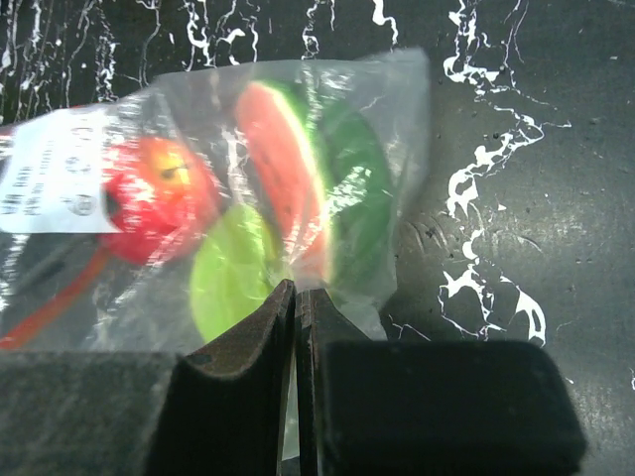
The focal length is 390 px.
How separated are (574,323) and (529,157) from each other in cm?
8.8

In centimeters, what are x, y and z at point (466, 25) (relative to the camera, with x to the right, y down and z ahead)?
(8.6, -12.5, 22.3)

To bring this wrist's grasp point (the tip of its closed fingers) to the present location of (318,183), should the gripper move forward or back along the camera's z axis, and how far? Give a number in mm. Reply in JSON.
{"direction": "forward", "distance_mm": 34}

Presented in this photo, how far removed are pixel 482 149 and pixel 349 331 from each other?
16.5 cm

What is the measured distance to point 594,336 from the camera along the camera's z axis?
0.189m

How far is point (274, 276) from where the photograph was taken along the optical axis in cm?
19.5

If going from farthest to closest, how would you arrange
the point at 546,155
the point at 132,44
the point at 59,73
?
the point at 59,73 > the point at 132,44 > the point at 546,155

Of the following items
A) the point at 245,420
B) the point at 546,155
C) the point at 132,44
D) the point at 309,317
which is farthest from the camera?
the point at 132,44

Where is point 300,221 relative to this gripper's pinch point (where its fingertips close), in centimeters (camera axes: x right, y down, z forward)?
(-0.1, -2.6, 3.7)

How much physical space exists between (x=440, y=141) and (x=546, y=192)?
0.063 meters

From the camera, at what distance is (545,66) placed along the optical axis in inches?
8.11

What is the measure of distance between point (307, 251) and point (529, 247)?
11.7cm

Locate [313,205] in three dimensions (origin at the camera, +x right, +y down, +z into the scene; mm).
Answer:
(-2, -17, 183)

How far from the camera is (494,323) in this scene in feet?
0.676

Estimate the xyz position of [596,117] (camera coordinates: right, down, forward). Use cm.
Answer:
(14.1, -6.3, 19.5)

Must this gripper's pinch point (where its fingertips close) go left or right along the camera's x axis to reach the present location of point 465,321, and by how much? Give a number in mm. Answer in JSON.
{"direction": "right", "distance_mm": 88}

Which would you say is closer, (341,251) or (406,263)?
(341,251)

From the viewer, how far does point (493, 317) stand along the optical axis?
206 mm

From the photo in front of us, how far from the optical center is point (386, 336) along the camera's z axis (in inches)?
8.95

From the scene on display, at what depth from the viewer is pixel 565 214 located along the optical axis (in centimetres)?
19.7

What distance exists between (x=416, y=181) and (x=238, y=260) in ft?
0.363

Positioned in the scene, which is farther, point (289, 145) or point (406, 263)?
point (406, 263)

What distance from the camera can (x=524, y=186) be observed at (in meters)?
0.206

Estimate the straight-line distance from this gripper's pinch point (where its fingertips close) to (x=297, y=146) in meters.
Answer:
0.073

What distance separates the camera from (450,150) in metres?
0.222

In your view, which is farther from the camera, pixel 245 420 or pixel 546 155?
pixel 546 155

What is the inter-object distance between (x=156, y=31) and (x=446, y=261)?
294 mm
